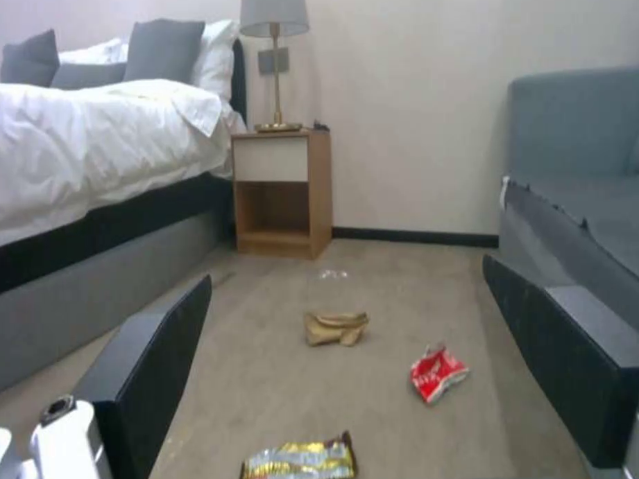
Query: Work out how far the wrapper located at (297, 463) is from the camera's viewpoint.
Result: 24.5 inches
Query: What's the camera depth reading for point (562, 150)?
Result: 51.4 inches
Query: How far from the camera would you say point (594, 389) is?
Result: 3.1 inches
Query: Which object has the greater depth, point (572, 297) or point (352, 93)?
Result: Point (352, 93)
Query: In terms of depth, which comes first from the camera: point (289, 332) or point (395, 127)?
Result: Point (289, 332)
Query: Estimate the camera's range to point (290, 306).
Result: 46.9 inches
